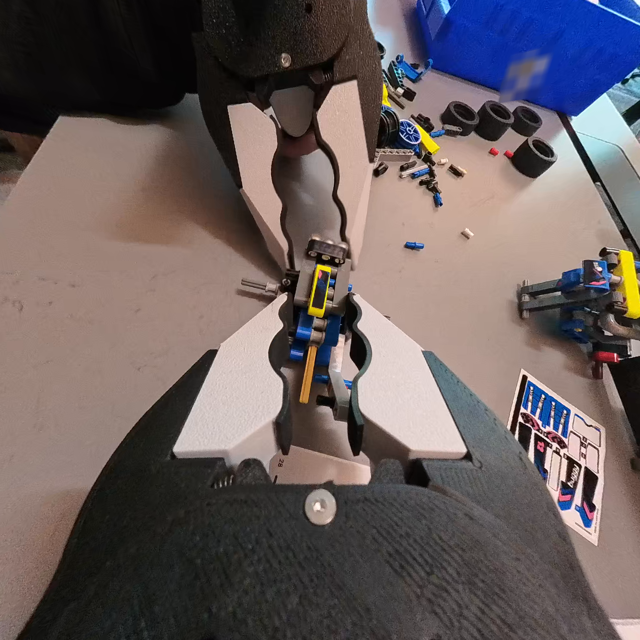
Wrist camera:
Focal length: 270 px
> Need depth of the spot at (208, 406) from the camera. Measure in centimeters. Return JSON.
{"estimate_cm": 7.3}
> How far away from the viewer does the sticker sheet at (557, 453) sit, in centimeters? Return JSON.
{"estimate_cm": 19.3}
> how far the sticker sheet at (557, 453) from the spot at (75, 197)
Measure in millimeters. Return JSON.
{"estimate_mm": 378}
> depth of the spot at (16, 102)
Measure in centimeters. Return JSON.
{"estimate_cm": 18.6}
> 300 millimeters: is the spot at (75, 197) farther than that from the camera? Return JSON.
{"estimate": false}
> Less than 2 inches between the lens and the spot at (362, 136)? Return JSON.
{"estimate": false}
